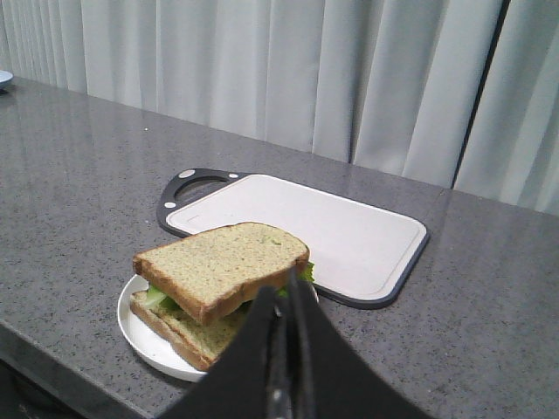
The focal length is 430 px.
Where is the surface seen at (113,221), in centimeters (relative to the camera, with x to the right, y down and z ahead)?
(-21.2, 2.8, 56.2)

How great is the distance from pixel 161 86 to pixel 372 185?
583 mm

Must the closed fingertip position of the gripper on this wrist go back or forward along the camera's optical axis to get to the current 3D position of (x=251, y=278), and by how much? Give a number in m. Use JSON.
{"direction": "forward", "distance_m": 0.240}

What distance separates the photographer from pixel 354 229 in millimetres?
587

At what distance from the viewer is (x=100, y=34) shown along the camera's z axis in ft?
3.550

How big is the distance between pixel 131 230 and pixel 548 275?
521mm

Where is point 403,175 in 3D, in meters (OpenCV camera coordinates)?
(0.238, -0.046, 0.815)

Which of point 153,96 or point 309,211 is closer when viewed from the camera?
point 309,211

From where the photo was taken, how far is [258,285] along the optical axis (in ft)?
1.168

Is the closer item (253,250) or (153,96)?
(253,250)

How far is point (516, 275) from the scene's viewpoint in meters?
0.528

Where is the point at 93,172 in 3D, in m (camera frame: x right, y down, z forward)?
(-0.296, -0.044, 0.700)

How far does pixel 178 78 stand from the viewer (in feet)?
3.300

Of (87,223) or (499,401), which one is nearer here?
(499,401)

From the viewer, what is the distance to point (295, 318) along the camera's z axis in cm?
9.3

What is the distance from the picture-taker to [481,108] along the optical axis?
2.336 feet

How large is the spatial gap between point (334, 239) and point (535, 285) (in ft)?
0.785

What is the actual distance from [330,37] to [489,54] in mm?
266

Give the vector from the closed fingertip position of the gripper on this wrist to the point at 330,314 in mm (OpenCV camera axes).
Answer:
(50, 83, 312)

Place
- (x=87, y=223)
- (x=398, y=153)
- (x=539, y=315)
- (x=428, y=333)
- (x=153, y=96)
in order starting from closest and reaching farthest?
(x=428, y=333) < (x=539, y=315) < (x=87, y=223) < (x=398, y=153) < (x=153, y=96)

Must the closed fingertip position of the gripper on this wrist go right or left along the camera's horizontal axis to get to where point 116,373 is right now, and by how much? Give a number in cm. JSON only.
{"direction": "left", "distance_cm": 12.9}

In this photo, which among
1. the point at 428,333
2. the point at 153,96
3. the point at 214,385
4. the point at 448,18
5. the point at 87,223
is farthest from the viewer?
the point at 153,96

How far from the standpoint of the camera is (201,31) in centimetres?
93.6

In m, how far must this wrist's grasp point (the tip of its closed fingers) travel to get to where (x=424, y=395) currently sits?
0.287

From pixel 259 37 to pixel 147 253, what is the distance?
60.3 cm

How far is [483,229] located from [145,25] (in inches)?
32.87

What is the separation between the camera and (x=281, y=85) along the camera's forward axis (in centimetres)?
87.2
